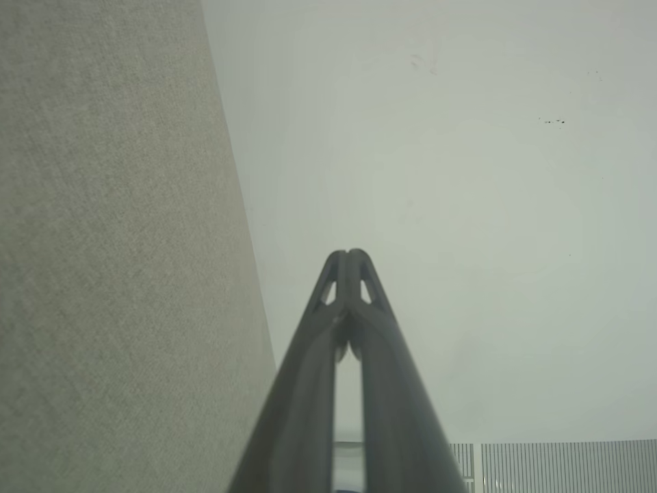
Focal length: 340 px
Between the pale wall at pixel column 539, row 274 and pixel column 626, row 38, the object deeper in the scene is the pale wall at pixel column 539, row 274.
The depth at pixel column 600, row 179 is 402 mm.
Measured point to point, pixel column 563, row 105 and the pale wall at pixel column 539, row 274 are 244 mm apart.
From where the picture was taken, pixel column 623, row 239 is about 440 mm away.
The camera sees pixel column 563, row 105 at a depth of 363 mm.
When pixel column 616, row 111 and pixel column 76, row 247 are compared by distance to the camera, the closer is pixel column 76, row 247.
